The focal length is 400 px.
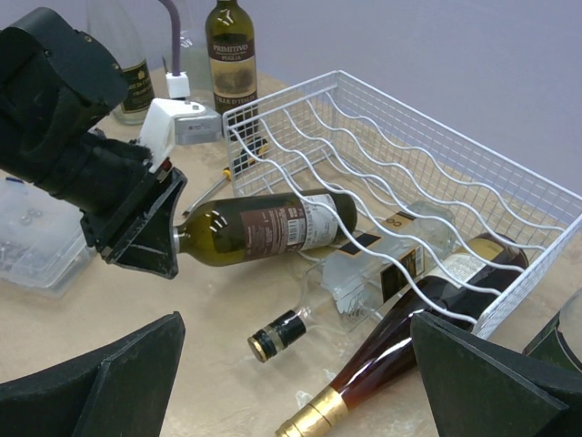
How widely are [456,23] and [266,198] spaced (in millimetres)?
385

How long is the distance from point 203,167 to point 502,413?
0.619m

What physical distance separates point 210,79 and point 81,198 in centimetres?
42.5

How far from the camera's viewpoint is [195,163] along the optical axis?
0.664m

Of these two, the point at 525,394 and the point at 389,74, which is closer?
the point at 525,394

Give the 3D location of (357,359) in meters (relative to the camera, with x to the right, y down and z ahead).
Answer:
(0.064, 0.134, 0.373)

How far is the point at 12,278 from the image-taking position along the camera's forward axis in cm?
46.1

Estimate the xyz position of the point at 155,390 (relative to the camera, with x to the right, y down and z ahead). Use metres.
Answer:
(-0.040, 0.051, 0.117)

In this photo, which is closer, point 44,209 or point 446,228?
point 446,228

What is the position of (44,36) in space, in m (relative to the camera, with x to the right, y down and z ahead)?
(-0.148, -0.109, 0.240)

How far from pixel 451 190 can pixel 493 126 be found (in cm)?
16.0

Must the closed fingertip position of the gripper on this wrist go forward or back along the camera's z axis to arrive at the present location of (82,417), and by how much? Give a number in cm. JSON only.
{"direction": "back", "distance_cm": 6.8}

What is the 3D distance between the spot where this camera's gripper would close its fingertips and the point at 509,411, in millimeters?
81

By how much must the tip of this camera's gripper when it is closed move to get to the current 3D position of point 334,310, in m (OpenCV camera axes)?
(0.045, 0.064, 0.286)

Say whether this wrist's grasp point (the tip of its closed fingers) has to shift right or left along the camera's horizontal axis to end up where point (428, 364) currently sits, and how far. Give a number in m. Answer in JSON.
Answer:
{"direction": "right", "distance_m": 0.042}

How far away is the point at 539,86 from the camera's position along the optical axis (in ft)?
1.691

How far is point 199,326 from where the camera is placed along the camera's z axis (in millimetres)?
452

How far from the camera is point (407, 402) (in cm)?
39.1

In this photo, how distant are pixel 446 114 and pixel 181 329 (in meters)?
0.610

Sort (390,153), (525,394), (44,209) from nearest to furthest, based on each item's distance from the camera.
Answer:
(525,394), (44,209), (390,153)

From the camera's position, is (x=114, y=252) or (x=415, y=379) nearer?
(x=114, y=252)

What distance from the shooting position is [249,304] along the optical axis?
0.472 m

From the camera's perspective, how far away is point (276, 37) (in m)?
0.833

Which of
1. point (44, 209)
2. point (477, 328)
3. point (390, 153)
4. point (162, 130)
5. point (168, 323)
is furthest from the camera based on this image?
point (390, 153)

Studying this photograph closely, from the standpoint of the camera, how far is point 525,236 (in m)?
0.454

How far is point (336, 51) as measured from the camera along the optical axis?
2.419 ft

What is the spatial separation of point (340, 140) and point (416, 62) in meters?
0.173
